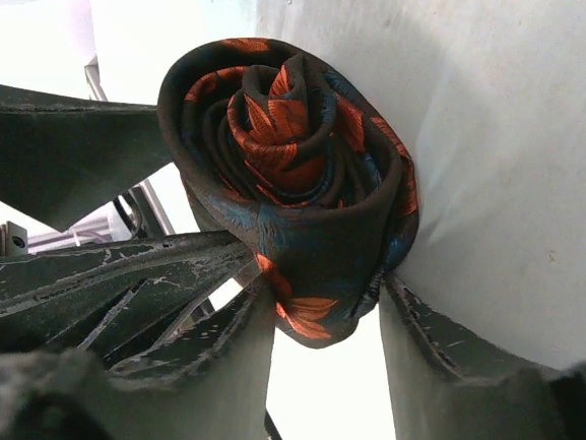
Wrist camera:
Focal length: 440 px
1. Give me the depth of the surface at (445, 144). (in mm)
Close to 114 mm.
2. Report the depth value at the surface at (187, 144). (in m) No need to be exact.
Close to 0.13 m.
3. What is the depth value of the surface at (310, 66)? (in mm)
The depth is 133 mm.
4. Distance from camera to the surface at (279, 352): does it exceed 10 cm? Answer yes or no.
yes
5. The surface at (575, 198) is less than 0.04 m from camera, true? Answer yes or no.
no
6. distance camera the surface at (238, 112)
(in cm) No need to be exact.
Somewhere near 12 cm.
